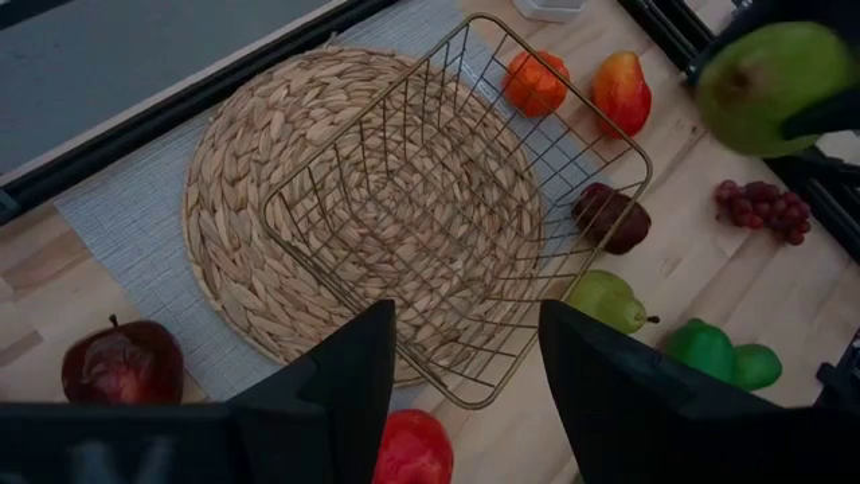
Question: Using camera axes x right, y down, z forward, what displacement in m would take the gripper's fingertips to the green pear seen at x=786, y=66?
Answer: (0.170, -0.111, 0.110)

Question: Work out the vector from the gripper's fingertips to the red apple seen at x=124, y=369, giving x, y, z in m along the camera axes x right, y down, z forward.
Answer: (-0.237, 0.071, 0.207)

